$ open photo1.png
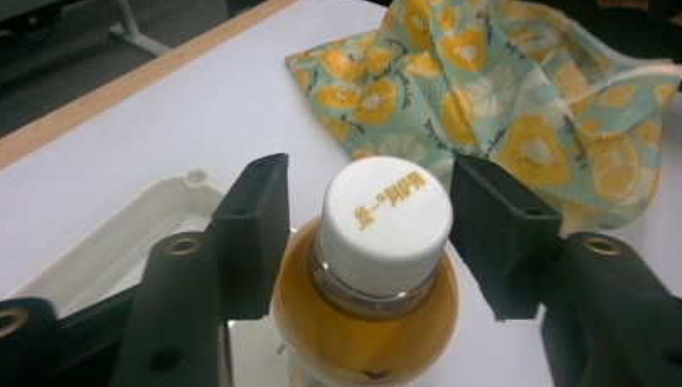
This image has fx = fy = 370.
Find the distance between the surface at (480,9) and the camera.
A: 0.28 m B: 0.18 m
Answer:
A: 0.28 m
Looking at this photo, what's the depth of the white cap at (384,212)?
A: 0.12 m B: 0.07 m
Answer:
B: 0.07 m
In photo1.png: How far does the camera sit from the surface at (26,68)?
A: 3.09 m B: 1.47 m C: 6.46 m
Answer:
B: 1.47 m
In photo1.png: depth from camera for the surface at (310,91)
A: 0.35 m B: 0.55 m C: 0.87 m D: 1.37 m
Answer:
A: 0.35 m
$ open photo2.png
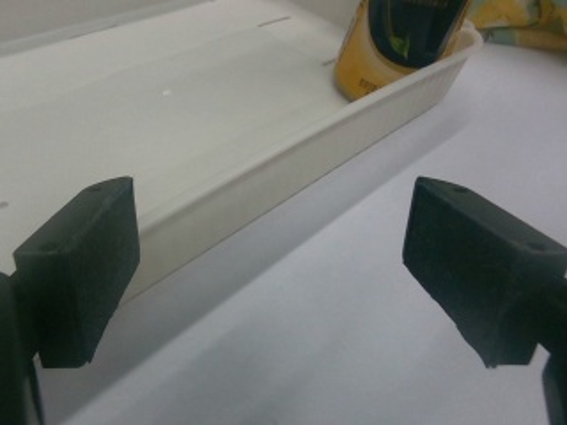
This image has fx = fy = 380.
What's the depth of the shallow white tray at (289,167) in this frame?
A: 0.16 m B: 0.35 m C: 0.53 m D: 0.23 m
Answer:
A: 0.16 m
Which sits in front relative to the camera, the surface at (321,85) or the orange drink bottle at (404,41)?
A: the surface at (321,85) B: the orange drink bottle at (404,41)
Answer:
B: the orange drink bottle at (404,41)
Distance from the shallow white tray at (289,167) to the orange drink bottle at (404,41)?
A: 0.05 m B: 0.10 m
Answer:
B: 0.10 m
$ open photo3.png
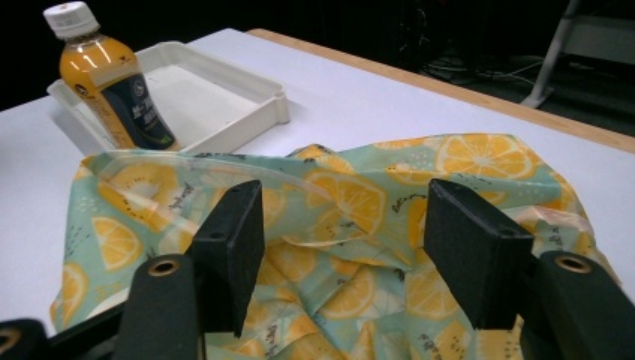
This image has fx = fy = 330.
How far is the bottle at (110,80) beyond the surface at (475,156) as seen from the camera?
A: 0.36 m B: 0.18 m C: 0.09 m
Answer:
C: 0.09 m
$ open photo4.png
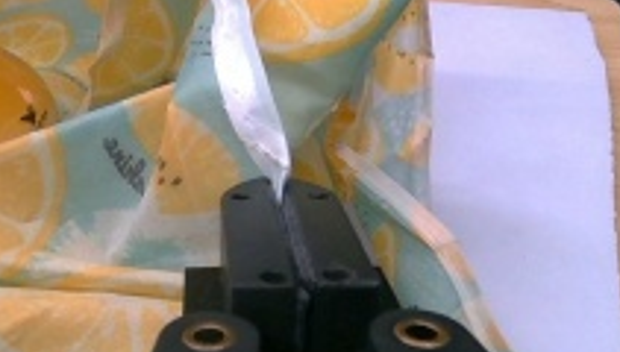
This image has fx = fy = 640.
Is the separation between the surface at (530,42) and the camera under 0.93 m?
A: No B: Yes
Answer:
B: Yes
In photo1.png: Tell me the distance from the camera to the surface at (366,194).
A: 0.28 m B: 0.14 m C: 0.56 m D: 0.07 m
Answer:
D: 0.07 m
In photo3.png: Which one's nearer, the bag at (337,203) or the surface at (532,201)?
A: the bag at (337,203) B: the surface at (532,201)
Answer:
B: the surface at (532,201)
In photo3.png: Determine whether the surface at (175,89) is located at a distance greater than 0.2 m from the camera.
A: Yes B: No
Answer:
A: Yes
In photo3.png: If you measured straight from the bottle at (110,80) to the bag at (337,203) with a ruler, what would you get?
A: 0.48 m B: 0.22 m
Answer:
B: 0.22 m
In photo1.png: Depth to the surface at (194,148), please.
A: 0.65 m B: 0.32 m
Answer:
B: 0.32 m
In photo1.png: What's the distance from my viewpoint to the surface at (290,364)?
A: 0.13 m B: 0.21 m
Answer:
B: 0.21 m
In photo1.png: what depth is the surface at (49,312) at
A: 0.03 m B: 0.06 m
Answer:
B: 0.06 m
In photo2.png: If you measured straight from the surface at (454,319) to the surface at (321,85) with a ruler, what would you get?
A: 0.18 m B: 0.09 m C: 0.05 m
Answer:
A: 0.18 m
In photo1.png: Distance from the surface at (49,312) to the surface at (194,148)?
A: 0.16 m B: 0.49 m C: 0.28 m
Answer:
C: 0.28 m
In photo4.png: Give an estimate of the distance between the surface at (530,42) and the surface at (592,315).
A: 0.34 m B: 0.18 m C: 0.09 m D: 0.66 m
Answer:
B: 0.18 m
